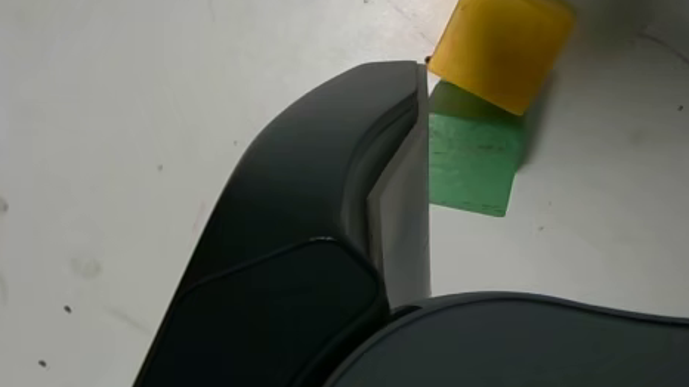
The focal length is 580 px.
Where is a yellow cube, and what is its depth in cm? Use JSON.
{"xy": [503, 37], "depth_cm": 21.1}
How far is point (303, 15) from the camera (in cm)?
26.2
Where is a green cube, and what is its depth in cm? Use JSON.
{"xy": [473, 163], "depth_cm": 23.0}
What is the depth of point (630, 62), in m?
0.242
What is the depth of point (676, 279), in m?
0.272
